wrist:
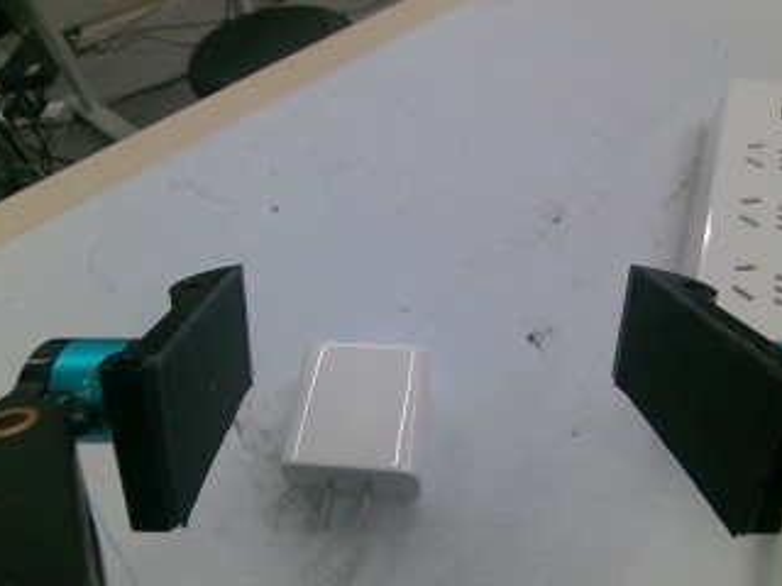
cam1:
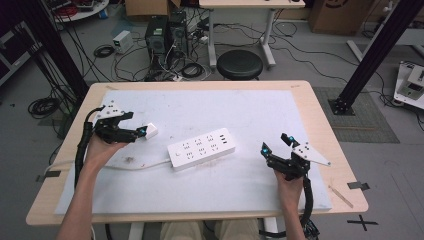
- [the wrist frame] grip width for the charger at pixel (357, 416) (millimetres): 44
